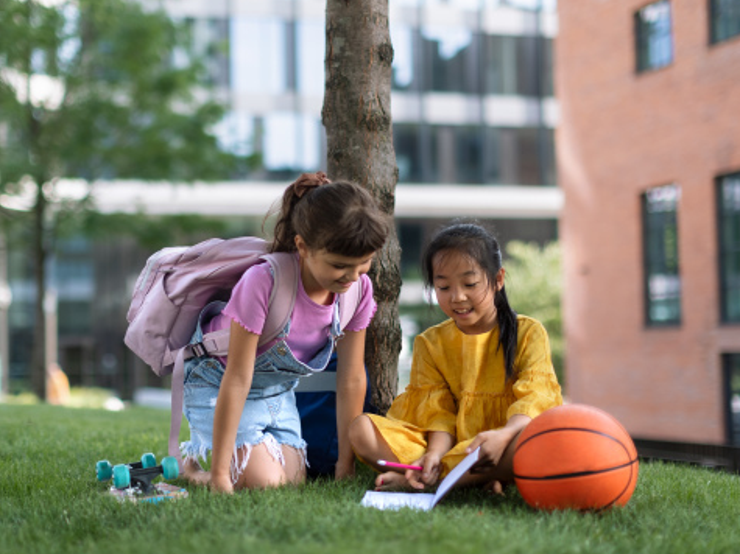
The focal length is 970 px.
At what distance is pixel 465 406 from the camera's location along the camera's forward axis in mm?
4852

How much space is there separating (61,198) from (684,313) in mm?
12917

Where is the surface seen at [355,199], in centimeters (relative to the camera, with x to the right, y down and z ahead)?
(-6, -34, 431)

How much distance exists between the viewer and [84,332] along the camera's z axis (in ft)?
135

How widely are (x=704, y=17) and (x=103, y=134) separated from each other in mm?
12142

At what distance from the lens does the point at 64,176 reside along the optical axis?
753 inches

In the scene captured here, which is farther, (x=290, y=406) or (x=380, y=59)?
(x=380, y=59)

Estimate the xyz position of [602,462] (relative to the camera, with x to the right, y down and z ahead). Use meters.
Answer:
(0.98, 0.78, 4.11)

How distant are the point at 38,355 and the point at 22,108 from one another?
4972mm

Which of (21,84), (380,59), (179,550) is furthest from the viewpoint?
(21,84)

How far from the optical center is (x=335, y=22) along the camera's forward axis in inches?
243

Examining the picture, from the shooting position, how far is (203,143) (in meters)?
18.9

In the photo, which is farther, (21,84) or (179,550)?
(21,84)

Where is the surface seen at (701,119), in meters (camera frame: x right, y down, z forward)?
(6.67, -3.18, 19.58)

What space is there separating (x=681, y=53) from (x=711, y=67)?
2.89 ft

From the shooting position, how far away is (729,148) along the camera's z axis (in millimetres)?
18830

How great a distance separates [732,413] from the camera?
62.4ft

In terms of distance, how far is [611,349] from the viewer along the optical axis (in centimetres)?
2218

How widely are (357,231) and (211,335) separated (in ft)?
3.55

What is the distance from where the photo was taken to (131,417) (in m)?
11.9

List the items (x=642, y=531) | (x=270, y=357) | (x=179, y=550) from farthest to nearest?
(x=270, y=357)
(x=642, y=531)
(x=179, y=550)

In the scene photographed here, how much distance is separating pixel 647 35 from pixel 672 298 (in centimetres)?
583
